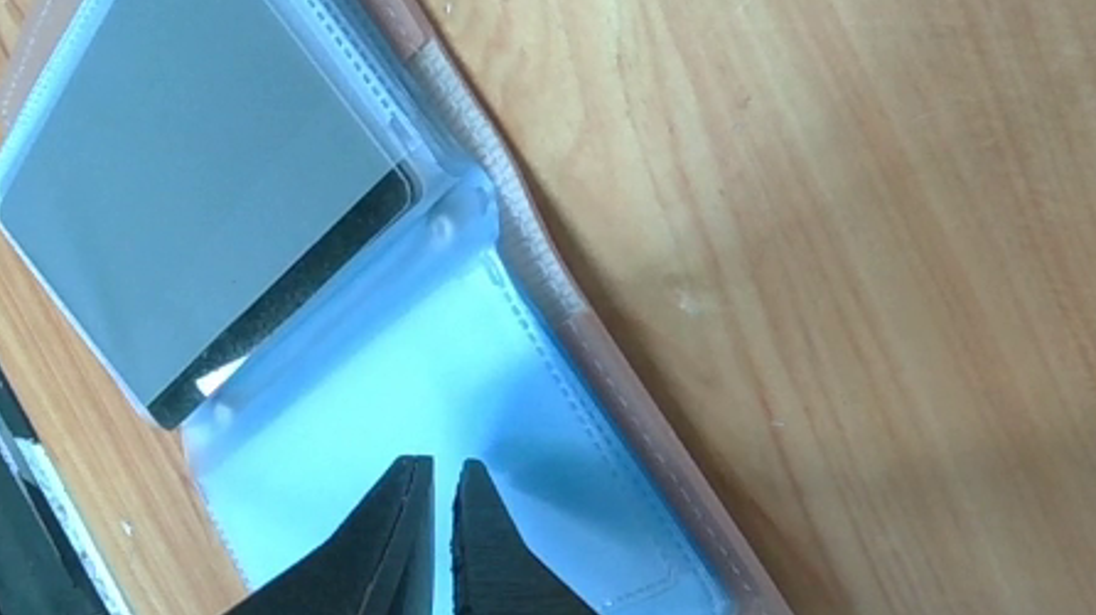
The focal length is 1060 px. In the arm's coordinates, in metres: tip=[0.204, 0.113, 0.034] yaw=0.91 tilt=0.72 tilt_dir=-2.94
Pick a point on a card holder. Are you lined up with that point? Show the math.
Card holder: at (532, 377)
Where the gripper would land if it went straight down: (520, 422)
Error right in the picture ~ 0.008 m
Error up in the picture ~ 0.014 m
Picture right, in the arm's axes = (cos(yaw), sin(yaw)) = (cos(0.91), sin(0.91)) = (0.614, 0.790)
Picture up, in the arm's axes = (-sin(yaw), cos(yaw)) = (-0.790, 0.614)
Move = error right * picture right + error up * picture up = 0.008 * (0.614, 0.790) + 0.014 * (-0.790, 0.614) = (-0.006, 0.015) m
New position = tip + move = (0.204, 0.113) + (-0.006, 0.015) = (0.198, 0.128) m
Length of the move = sqrt((-0.006)**2 + 0.015**2) = 0.016 m
Lined up (within 0.02 m)? 0.016 < 0.02, so yes
